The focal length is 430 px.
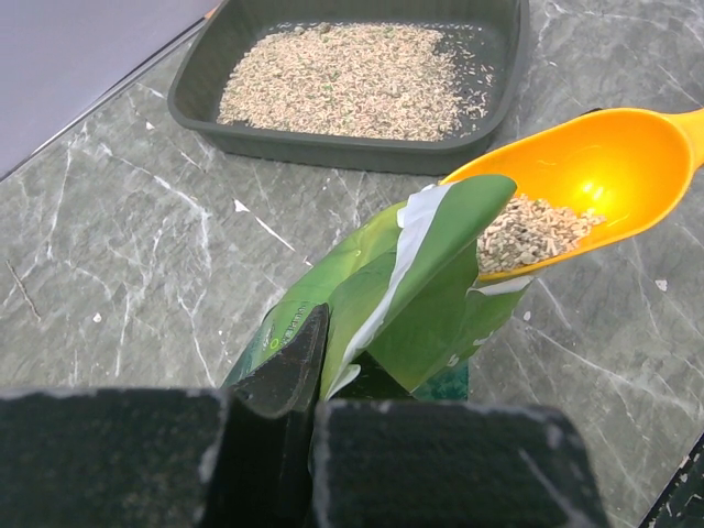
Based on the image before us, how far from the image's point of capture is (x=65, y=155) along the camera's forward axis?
1.774 ft

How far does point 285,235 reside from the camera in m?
0.423

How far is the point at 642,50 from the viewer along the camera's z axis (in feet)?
1.460

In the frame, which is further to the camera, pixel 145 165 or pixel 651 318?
pixel 145 165

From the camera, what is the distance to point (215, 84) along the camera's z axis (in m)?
0.515

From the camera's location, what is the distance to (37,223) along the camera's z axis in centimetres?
49.6

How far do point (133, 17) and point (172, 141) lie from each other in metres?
0.215

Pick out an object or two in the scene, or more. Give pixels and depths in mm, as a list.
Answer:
- little litter (528, 231): 197 mm
- litter box (331, 149): 407 mm
- clean litter (352, 83): 485 mm

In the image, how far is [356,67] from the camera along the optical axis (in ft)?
1.625

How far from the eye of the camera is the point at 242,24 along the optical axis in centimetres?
54.0

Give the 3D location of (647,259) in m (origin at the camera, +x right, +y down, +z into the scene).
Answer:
(0.242, -0.006, 0.347)

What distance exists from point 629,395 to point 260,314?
11.78 inches

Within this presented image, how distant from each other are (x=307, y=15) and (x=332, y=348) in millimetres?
561

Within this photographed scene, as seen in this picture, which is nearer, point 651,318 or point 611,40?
point 651,318

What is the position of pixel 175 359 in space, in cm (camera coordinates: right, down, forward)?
(-15.8, 8.3, 38.6)

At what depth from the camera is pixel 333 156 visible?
421 millimetres

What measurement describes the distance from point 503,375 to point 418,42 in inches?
15.42

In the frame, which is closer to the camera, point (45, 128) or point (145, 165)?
point (145, 165)
